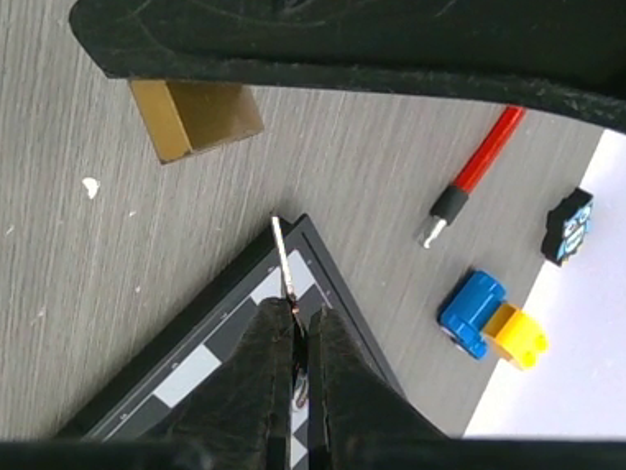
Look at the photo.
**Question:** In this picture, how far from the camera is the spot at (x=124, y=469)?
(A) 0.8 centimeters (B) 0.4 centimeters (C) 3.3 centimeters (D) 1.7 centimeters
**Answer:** (C)

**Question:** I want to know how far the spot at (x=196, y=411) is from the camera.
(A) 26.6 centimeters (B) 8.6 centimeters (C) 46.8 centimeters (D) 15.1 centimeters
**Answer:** (B)

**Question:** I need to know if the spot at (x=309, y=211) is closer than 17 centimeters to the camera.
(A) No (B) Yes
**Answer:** (A)

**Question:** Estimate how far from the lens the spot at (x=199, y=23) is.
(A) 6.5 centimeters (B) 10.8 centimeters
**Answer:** (B)

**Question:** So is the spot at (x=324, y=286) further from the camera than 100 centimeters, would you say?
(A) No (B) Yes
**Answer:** (A)

